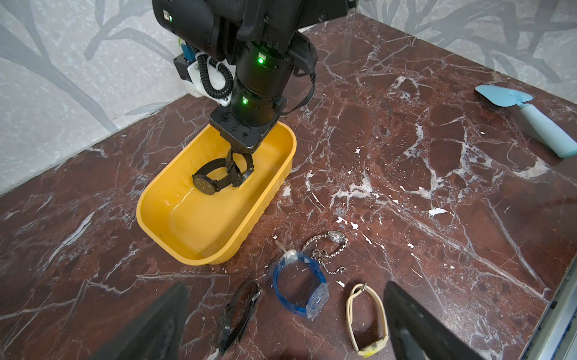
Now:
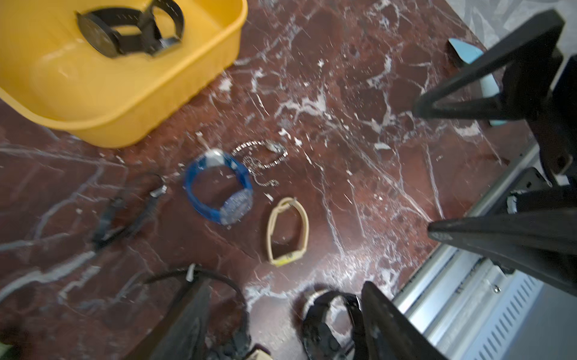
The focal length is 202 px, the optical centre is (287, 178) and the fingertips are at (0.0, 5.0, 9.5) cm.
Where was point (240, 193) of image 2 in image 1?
[318, 289]
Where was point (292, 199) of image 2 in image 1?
[363, 284]
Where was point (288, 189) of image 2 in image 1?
[356, 273]
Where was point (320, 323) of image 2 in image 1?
out of view
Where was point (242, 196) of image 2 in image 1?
[321, 291]
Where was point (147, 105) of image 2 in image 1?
[242, 231]
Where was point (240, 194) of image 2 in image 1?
[319, 290]
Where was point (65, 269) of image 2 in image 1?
out of view
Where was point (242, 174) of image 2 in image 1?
[316, 269]
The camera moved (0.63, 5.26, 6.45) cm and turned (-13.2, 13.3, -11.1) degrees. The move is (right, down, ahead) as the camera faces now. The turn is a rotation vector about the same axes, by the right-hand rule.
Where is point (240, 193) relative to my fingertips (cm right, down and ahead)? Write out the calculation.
Match in image 1: (318, 289)
Lens distortion: small, but non-square pixels can throw off triangulation
Depth ≈ 20.7 cm
Right of the camera = (x − centre x) × depth / focal length = (240 − 287) × 20.7 / 202 = -4.8 cm
Down from the camera = (y − centre y) × depth / focal length = (193 − 178) × 20.7 / 202 = 1.5 cm
Offset = (right, down, depth) − fingertips = (-4.8, 1.5, 20.7) − (0.0, 5.0, 9.5) = (-4.8, -3.5, 11.2) cm
Between the fingers? no
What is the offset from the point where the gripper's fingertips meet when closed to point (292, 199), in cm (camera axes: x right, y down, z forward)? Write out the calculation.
Match in image 1: (363, 284)
Lens distortion: small, but non-square pixels can throw off triangulation
Depth ≈ 23.7 cm
Right of the camera ≈ 0.6 cm
Down from the camera ≈ 2.2 cm
Offset = (right, down, depth) − fingertips = (0.6, 2.2, 23.7) − (0.0, 5.0, 9.5) = (0.6, -2.8, 14.2) cm
Between the fingers? no
